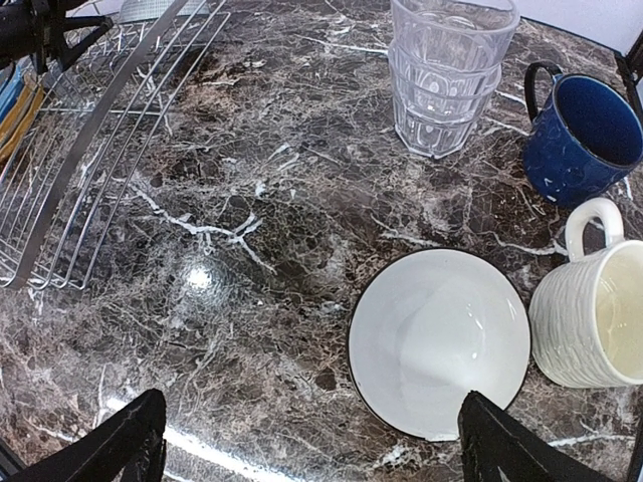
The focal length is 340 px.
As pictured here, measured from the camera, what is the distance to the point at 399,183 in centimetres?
28.0

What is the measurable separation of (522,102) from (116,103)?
18.95 inches

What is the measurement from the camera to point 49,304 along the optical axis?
30.0 cm

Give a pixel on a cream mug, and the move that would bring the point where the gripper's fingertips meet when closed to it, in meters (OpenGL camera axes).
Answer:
(593, 316), offset (0.157, 0.010, -0.052)

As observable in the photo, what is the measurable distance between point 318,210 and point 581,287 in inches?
8.06

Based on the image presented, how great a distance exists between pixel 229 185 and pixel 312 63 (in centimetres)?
16.4

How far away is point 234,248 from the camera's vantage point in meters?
0.284

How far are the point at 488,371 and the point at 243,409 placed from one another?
0.586ft

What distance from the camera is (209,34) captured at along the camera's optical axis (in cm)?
38.9

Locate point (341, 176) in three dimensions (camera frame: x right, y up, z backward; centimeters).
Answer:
(2.5, 5.6, -29.0)

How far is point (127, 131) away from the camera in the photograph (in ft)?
1.166

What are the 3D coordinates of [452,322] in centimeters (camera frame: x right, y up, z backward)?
(8.0, -4.6, -18.2)

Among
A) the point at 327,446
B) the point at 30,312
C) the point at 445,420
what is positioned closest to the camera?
the point at 445,420

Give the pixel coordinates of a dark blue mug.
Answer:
(583,136)

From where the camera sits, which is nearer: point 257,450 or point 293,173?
point 257,450

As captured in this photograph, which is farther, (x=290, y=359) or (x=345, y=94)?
(x=345, y=94)

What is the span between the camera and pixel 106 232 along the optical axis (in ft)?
1.021

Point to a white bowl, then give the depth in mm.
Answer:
[439, 342], 180 mm

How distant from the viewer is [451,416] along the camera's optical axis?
165 mm

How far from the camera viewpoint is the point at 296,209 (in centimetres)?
28.7
